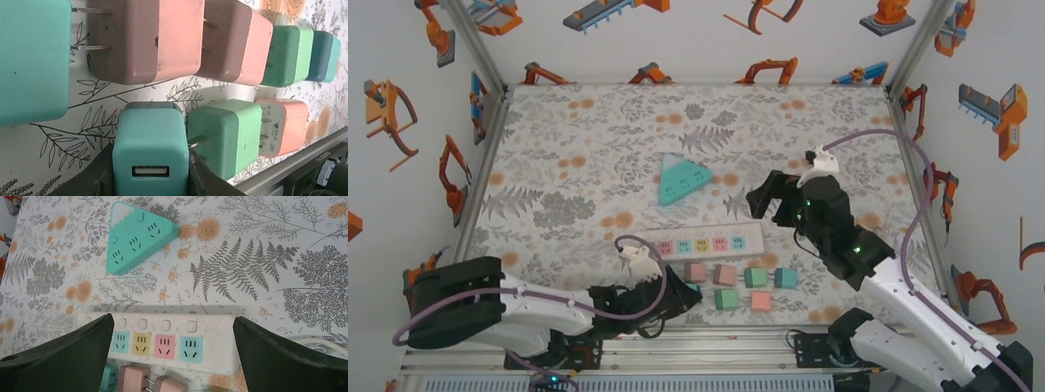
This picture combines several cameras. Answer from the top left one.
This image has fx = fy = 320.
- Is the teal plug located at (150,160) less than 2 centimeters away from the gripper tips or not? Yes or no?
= no
